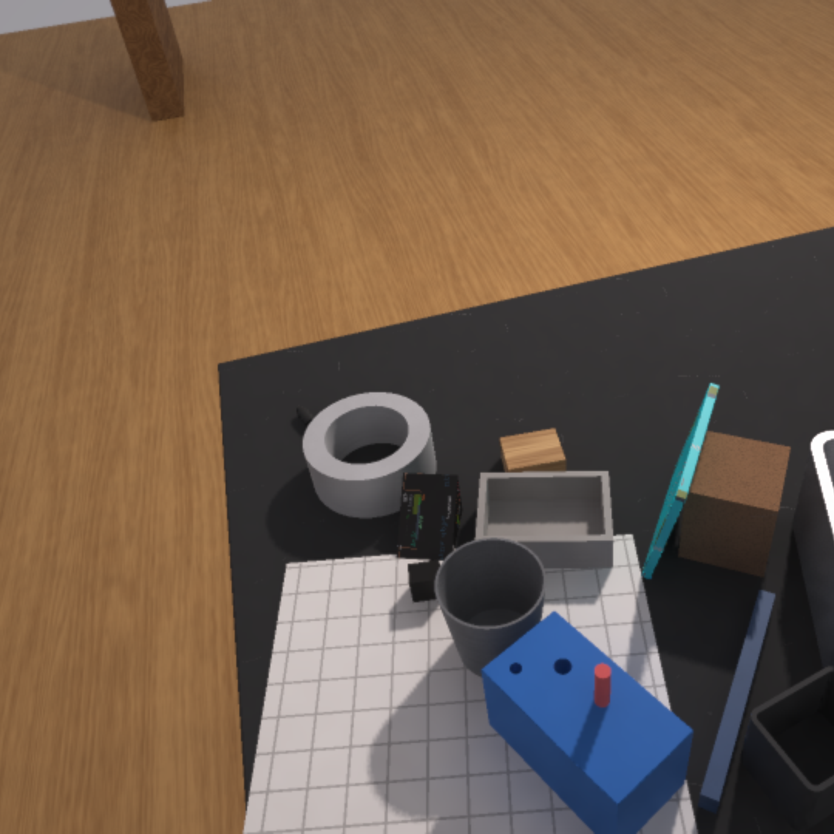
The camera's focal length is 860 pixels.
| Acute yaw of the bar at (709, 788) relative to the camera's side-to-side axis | 61° |
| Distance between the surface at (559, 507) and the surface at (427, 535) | 11.7 cm |
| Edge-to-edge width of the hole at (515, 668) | 0.8 cm |
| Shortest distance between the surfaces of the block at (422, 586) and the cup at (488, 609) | 2.8 cm |
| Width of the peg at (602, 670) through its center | 1.0 cm |
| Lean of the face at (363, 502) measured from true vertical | 0° |
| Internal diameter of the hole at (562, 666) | 1.2 cm |
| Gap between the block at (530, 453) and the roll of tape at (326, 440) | 6.1 cm |
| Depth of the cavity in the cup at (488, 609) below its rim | 7.3 cm |
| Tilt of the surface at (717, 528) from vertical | 0° |
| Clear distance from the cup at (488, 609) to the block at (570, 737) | 0.6 cm |
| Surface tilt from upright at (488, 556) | 6° |
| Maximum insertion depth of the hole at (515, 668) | 1.0 cm |
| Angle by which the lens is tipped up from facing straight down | 49° |
